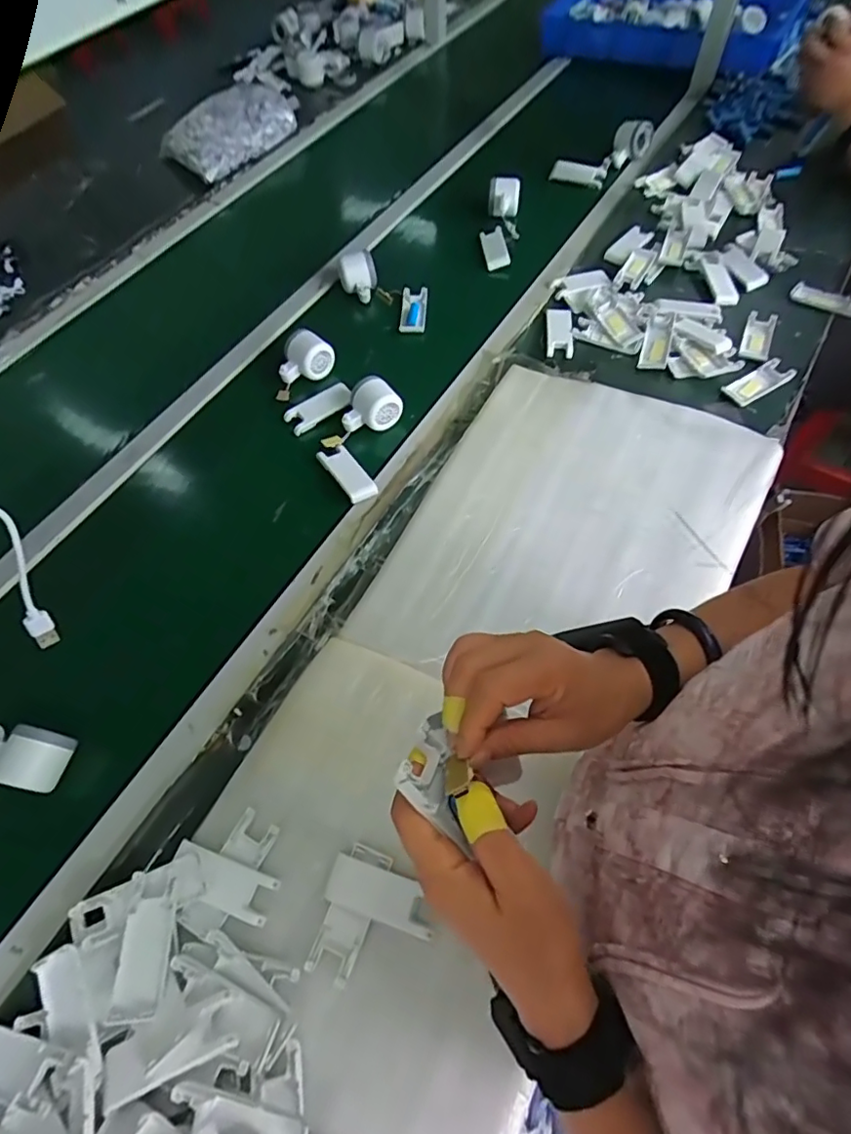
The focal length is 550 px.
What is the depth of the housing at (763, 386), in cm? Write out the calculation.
Endpoints: (734, 403), (794, 369)
Real span ~ 10.1 cm
Apparent span = sqrt((794 - 734)**2 + (403 - 369)**2) = 69 px
Distance from the camera = focal length * real span / apparent span = 550 * 10.1 / 69 = 80.5 cm
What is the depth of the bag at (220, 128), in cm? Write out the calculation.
Endpoints: (179, 165), (282, 93)
Real span ~ 26.8 cm
Apparent span = sqrt((282 - 179)**2 + (165 - 93)**2) = 126 px
Distance from the camera = focal length * real span / apparent span = 550 * 26.8 / 126 = 117.0 cm
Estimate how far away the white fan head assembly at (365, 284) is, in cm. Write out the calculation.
Endpoints: (339, 262), (426, 318)
Real span ~ 16.9 cm
Apparent span = sqrt((426 - 339)**2 + (318 - 262)**2) = 103 px
Distance from the camera = focal length * real span / apparent span = 550 * 16.9 / 103 = 90.2 cm
